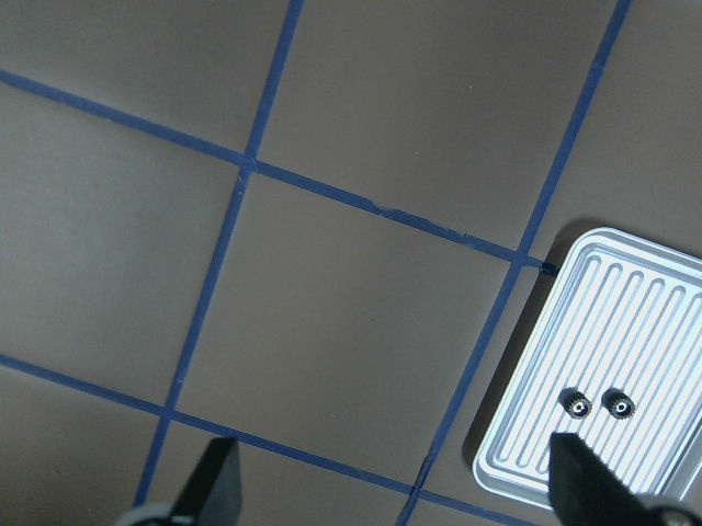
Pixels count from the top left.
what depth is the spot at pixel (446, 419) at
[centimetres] 46.3 centimetres.
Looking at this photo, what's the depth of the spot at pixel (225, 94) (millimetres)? 403 millimetres.
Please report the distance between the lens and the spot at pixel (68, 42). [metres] 0.396 metres.
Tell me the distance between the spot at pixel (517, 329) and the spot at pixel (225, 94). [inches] 12.3 inches.
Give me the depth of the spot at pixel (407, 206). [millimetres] 422 millimetres.
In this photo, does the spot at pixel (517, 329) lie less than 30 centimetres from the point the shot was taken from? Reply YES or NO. NO.
